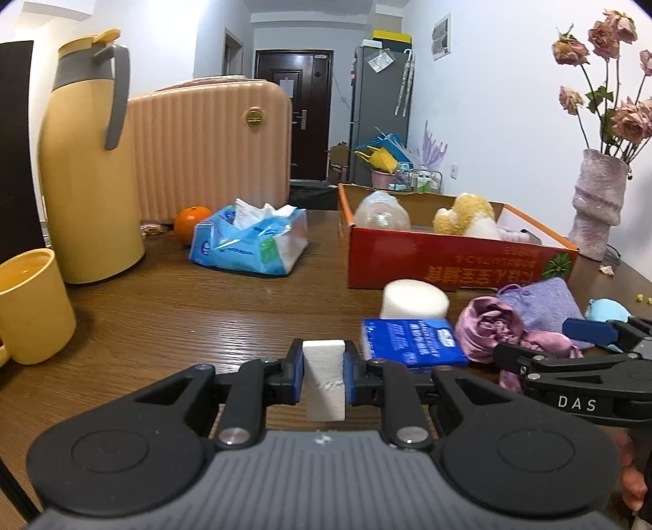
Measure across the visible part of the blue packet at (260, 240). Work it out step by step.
Physical size ≈ 15.0 cm
Edges: (193, 238), (307, 243)
Size in pixels = √((307 − 193)² + (243 − 238)²) = 114 px
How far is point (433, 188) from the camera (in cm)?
194.4
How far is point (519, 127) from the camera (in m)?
1.032
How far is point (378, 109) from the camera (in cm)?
266.1
